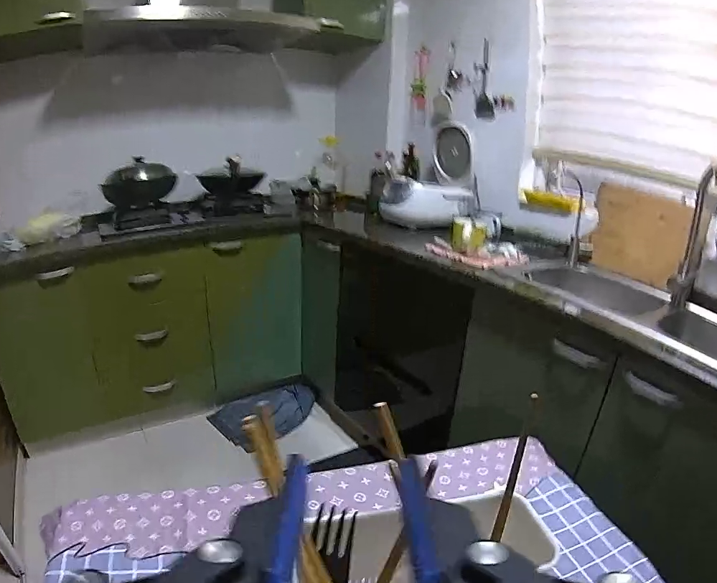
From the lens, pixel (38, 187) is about 1.54 m away.
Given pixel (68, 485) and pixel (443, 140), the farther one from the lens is pixel (443, 140).
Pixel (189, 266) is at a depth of 1.54 m.
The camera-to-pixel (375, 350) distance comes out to 1.47 m.
